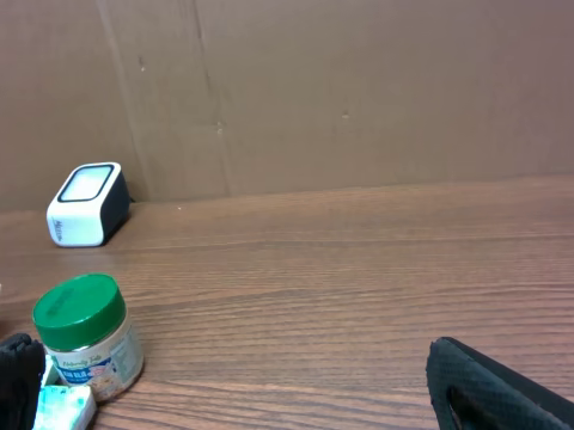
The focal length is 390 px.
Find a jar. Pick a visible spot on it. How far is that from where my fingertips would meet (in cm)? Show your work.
Where the fingertips would meet: pixel (242, 355), depth: about 9.5 cm
Jar: pixel (83, 321), depth: about 27.9 cm
Ahead = object depth - fingertip depth = 27.9 - 9.5 = 18.4 cm
Right of the fingertips: about -11.5 cm
Down from the fingertips: about 4.4 cm
Distance = sqrt(ahead^2 + right^2 + down^2) = sqrt(18.4^2 + (-11.5)^2 + 4.4^2) = 22.1 cm
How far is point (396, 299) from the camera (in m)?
0.369
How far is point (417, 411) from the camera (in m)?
0.266
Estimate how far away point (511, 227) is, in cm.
44.6
